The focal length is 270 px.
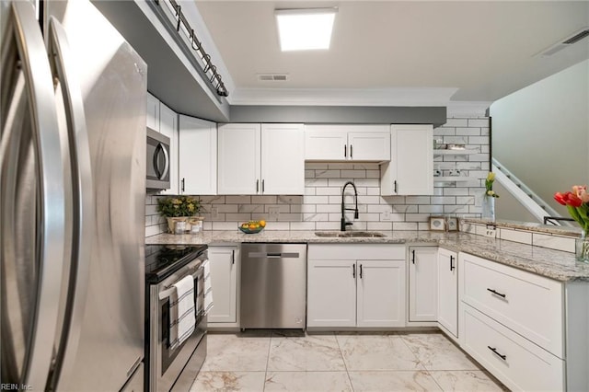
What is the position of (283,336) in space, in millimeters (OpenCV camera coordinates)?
(-102, 1357, 2611)

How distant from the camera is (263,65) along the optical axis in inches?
94.4

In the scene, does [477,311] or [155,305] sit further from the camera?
[477,311]

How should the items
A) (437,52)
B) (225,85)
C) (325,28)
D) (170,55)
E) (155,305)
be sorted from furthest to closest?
1. (225,85)
2. (437,52)
3. (325,28)
4. (170,55)
5. (155,305)

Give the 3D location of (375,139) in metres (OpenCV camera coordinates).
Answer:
(0.90, -0.63, 2.99)

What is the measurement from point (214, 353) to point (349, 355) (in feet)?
3.78

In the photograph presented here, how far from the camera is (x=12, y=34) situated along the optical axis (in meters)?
0.49

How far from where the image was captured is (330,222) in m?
3.25

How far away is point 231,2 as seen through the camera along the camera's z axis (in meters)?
1.64

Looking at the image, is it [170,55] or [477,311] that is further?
[477,311]

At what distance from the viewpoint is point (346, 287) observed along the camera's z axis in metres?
2.64

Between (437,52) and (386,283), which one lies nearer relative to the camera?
(437,52)

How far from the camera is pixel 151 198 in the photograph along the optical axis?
273 centimetres

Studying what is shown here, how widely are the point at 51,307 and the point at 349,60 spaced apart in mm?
2426

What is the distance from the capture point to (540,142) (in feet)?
14.8

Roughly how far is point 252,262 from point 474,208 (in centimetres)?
276

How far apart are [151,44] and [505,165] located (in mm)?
6053

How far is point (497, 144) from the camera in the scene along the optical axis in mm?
5297

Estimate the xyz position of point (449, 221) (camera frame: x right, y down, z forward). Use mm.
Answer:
(1815, 296, 3160)

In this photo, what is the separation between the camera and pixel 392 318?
104 inches

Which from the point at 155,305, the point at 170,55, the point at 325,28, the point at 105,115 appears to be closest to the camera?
the point at 105,115

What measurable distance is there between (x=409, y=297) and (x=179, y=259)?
7.19 feet

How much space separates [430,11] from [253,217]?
8.19 feet
